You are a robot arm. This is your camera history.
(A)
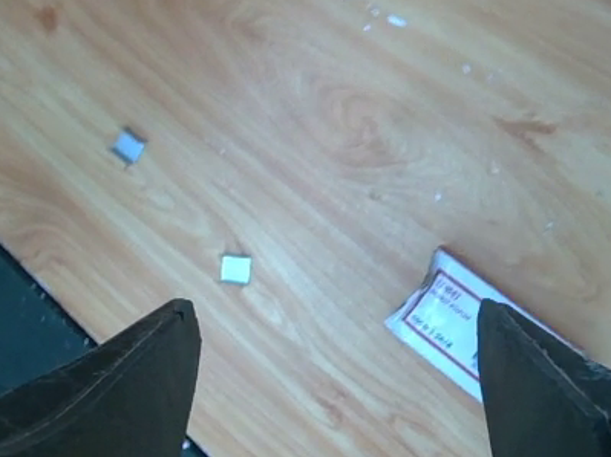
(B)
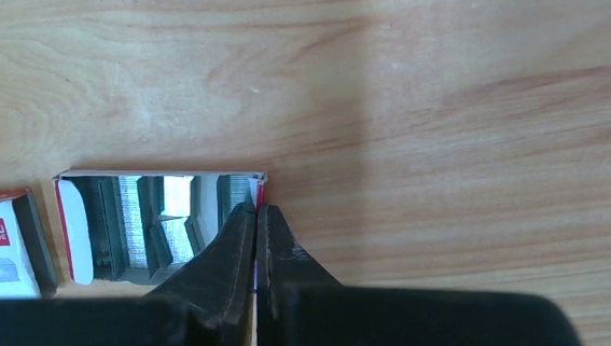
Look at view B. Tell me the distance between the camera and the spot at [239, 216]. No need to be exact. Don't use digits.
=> one hundred twenty-nine millimetres
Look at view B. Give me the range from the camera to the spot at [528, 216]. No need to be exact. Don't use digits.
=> one hundred forty-nine millimetres
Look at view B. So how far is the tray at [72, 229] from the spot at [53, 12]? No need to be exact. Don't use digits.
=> seventy millimetres
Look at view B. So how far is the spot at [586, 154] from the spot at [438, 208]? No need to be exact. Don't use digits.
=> forty-three millimetres
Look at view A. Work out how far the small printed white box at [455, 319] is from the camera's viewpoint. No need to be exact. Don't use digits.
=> two hundred fifty-four millimetres
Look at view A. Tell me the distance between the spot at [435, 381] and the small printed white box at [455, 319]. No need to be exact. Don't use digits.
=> thirty-one millimetres
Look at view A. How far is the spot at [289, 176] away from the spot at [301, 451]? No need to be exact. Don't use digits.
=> one hundred twenty-three millimetres
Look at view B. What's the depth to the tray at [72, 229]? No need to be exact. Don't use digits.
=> one hundred forty-seven millimetres
